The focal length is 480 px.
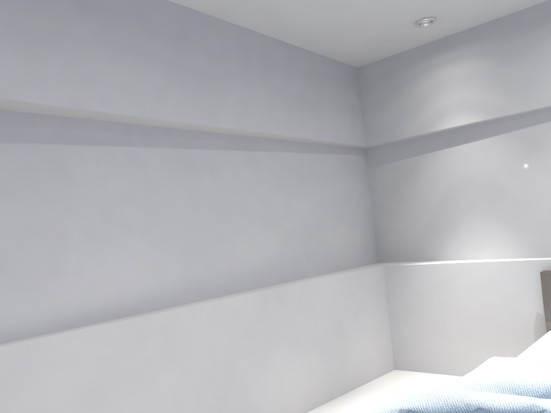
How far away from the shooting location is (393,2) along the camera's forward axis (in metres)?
3.23

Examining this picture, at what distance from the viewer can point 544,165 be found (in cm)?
353

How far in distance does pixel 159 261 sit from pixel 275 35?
190cm

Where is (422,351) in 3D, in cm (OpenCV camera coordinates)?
(123, 121, 398)

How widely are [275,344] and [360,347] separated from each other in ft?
3.11

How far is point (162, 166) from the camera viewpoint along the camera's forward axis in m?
2.91

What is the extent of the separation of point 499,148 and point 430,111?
0.63m

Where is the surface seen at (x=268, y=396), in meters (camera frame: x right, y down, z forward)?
(-0.04, 1.25, 3.14)

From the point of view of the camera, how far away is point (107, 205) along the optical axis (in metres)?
2.63

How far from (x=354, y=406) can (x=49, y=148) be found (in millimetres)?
2604

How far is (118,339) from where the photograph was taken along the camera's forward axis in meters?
2.49

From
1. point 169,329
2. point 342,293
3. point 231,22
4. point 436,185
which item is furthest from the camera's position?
point 436,185

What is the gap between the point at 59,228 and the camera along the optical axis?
2431mm

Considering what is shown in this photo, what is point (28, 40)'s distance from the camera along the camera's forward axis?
7.39 ft

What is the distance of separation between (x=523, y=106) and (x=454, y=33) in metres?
0.84

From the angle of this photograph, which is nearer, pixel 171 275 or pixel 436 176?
pixel 171 275

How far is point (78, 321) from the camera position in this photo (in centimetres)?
245

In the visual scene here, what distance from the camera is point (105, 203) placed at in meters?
2.62

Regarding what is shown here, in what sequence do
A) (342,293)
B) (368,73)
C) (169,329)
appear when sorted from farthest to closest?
(368,73), (342,293), (169,329)

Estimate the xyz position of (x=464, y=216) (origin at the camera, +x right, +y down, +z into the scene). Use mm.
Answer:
(1567, 87, 3954)

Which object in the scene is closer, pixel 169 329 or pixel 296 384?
pixel 169 329

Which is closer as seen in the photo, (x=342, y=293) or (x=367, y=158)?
(x=342, y=293)

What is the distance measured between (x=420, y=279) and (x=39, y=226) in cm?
292
